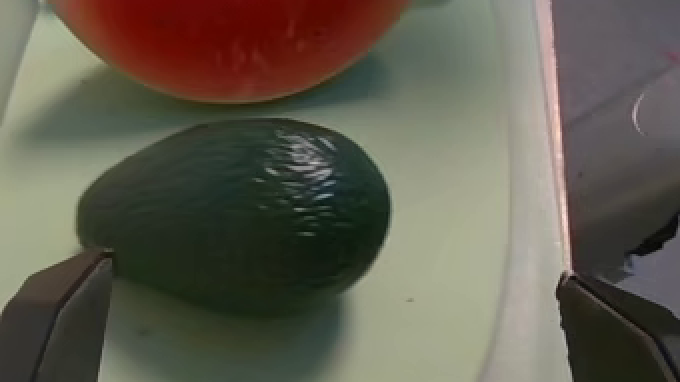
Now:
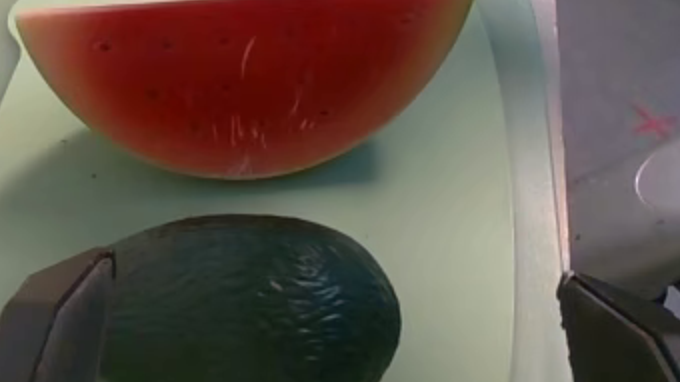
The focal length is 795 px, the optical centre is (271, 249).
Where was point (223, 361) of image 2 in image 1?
[227, 240]
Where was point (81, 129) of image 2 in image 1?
[97, 65]
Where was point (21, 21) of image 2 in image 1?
out of view
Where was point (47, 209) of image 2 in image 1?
[71, 141]
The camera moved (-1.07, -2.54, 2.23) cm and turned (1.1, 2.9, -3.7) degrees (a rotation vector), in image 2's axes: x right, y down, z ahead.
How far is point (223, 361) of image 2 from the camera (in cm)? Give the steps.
Same point in image 1: (227, 240)
Lens distortion: small
Without the rotation = (227, 240) rotated by (-1.1, -2.9, 3.7) degrees = (187, 251)
Disparity in y = 251 - 361 = -110 px
Pixels from centre = 251 - 249 = 2 px
Depth = (focal length * move down - pixels from centre * move ahead) / disparity = (795 * (-2.54) - 2 * 2.23) / (-110) = (-2019.3 - 4.46) / (-110) = -2023.76 / (-110) = 18.4 cm
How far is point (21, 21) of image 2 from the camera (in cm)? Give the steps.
Same point in image 1: out of view, so can't triangulate
Estimated depth ≈ 22.1 cm
